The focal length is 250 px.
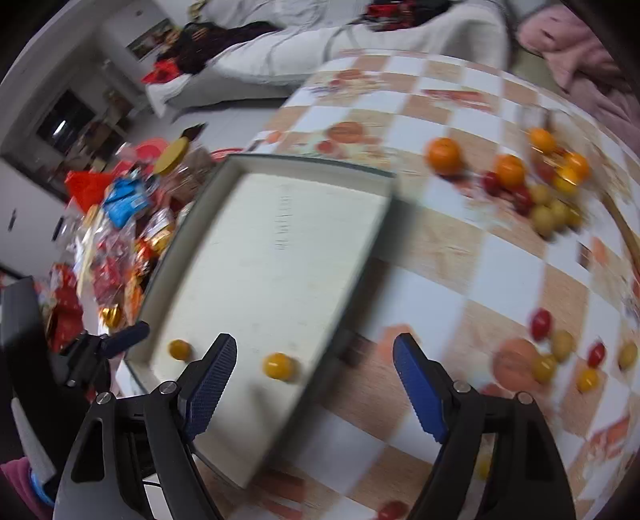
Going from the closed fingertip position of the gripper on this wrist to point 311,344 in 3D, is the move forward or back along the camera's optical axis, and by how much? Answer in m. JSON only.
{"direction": "forward", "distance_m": 0.061}

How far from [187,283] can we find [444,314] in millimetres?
263

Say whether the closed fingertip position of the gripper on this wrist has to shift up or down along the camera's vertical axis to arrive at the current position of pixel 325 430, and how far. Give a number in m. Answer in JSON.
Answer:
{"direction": "down", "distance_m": 0.088}

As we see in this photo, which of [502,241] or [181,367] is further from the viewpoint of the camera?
[181,367]

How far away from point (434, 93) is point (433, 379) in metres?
0.357

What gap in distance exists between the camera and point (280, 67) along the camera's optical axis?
81.7 cm

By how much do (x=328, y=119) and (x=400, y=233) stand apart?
0.197 metres

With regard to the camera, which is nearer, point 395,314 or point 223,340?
point 223,340

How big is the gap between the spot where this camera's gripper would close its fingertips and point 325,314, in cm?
6.7

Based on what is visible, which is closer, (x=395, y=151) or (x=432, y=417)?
(x=432, y=417)

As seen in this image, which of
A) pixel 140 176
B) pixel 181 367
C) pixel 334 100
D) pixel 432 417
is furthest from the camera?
pixel 140 176

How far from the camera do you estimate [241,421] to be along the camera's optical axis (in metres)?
0.185

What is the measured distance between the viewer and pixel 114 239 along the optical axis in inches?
18.24

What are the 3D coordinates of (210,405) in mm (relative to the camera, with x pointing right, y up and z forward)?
(-41, -52, 81)

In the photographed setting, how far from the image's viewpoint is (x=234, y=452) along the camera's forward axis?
17.6 centimetres

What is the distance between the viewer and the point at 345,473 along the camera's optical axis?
14.7 centimetres

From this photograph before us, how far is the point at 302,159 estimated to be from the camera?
8.99 inches

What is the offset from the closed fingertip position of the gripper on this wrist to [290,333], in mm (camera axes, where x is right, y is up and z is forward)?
(-21, -13, 69)

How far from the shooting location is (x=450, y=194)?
0.641 ft

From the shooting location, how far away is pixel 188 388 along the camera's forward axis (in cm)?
7.2

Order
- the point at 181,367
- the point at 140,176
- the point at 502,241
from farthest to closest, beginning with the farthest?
the point at 140,176
the point at 181,367
the point at 502,241

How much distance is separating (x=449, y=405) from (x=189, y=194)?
610mm

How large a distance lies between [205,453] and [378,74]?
0.538 meters

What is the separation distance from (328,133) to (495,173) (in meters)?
0.201

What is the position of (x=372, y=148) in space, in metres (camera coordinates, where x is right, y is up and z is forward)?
(0.065, 0.138, 0.242)

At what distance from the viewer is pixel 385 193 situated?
21.1 cm

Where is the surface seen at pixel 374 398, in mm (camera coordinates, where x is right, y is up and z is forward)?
(45, -94, 164)
